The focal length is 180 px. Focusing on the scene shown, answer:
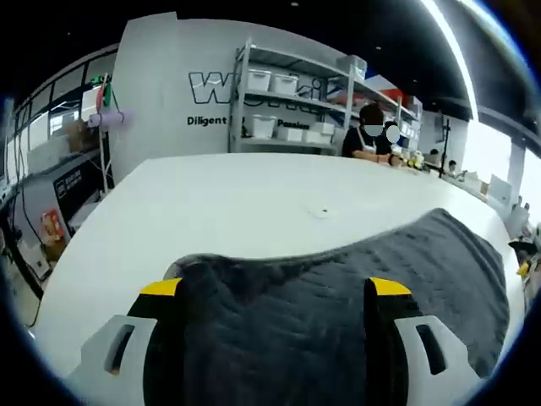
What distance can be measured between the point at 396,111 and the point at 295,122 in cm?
266.2

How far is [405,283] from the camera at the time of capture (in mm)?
155

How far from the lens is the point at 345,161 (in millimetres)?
857

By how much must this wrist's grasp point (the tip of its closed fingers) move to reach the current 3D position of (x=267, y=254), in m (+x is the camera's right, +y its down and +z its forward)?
(-0.005, 0.012, 0.087)

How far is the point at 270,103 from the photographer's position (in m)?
2.324

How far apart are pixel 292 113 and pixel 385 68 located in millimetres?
2643

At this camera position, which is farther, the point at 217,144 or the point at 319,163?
the point at 217,144

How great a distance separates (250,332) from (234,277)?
0.056 m

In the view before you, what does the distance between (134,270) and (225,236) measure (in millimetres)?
131

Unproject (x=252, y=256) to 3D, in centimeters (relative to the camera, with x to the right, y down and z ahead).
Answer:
(-2.5, 6.3, 20.4)

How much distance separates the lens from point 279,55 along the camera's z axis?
5.263 ft

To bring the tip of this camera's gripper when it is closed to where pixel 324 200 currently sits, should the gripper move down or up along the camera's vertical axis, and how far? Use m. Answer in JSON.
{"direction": "up", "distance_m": 0.057}

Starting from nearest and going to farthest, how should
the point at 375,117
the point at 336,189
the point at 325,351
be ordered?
the point at 325,351 → the point at 336,189 → the point at 375,117

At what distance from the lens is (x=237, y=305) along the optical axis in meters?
0.132

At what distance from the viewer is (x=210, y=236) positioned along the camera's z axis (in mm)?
230

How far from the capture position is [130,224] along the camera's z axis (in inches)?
8.79

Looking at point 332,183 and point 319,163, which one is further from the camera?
point 319,163

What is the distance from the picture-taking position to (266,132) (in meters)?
2.063

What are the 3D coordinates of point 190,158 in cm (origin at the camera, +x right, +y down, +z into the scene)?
(-33.4, -17.8, 65.4)

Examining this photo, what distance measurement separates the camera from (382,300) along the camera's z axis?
0.073m

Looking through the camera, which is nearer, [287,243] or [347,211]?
[287,243]

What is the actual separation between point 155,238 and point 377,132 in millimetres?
1646

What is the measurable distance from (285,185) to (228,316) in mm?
348

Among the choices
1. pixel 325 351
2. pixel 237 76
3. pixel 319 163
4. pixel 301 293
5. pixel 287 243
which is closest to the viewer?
pixel 325 351

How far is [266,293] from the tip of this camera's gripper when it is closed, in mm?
41

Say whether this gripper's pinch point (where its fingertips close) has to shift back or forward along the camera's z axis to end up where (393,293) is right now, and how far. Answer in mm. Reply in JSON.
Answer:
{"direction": "back", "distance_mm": 48}

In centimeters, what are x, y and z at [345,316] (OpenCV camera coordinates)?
(6.4, 10.1, 12.7)
